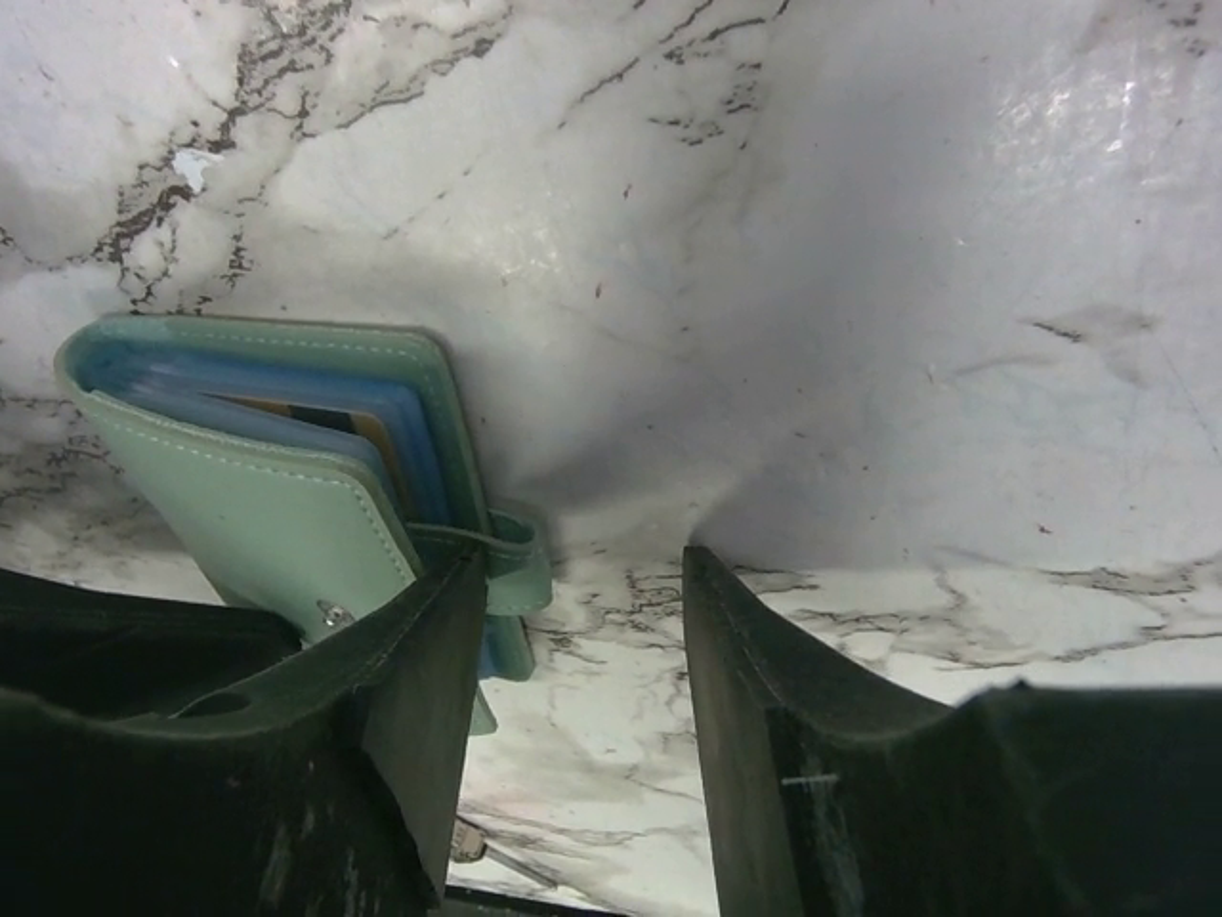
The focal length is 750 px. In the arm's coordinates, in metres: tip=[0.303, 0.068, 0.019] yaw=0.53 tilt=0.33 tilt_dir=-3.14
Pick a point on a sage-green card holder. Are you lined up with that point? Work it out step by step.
Sage-green card holder: pixel (294, 533)
Where the gripper would land: (597, 538)
Gap right in the picture ≈ -0.051 m
Gap up in the picture ≈ 0.012 m
Picture right, in the arm's axes = (cos(yaw), sin(yaw)) = (cos(0.53), sin(0.53)) = (0.863, 0.506)
Picture up, in the arm's axes = (-sin(yaw), cos(yaw)) = (-0.506, 0.863)
Move = gap right × picture right + gap up × picture up = -0.051 × (0.863, 0.506) + 0.012 × (-0.506, 0.863) = (-0.050, -0.015) m
Target = tip + move = (0.303, 0.068) + (-0.050, -0.015) = (0.253, 0.053) m
Length of the move = √((-0.050)² + (-0.015)²) = 0.052 m
Lined up (within 0.02 m)? 0.052 ≥ 0.02, so no
